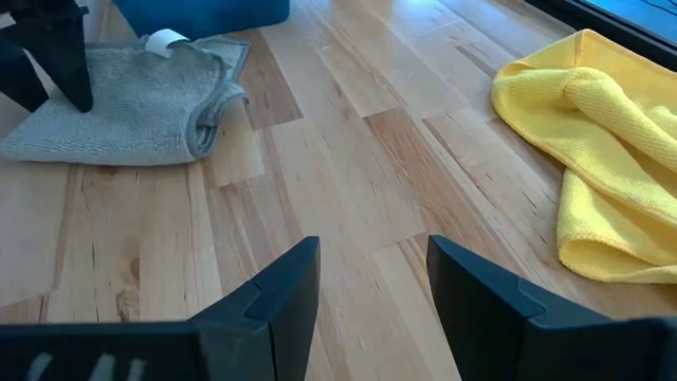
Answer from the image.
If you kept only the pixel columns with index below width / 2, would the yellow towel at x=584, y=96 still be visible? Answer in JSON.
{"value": "no"}
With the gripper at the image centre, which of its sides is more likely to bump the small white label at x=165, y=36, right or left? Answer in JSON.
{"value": "left"}
